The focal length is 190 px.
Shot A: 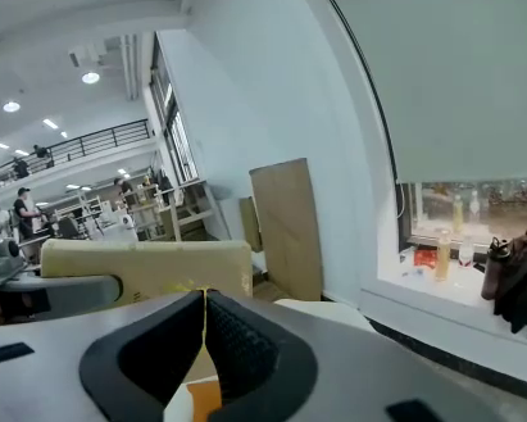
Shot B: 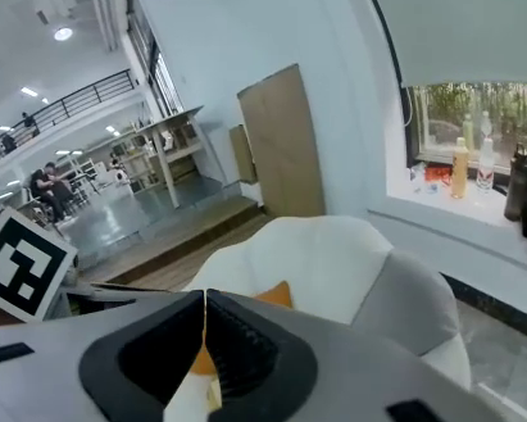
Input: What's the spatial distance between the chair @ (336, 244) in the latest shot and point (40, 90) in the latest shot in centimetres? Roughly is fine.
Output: 742 cm.
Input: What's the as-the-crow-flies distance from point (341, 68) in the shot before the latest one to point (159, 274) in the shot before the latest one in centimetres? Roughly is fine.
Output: 96 cm.
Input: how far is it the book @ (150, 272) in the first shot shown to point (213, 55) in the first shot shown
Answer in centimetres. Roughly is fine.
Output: 188 cm.
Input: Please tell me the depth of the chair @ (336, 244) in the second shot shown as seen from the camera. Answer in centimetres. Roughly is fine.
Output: 60 cm.
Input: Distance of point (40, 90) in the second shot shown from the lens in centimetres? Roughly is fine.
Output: 243 cm.
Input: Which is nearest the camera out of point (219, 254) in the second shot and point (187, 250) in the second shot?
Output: Point (219, 254) in the second shot.
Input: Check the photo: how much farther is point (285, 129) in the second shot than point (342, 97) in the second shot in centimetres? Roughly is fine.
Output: 35 cm.
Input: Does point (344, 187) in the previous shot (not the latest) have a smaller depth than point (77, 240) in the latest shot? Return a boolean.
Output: True
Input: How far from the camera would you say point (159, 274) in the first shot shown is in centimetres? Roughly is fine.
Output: 15 cm.
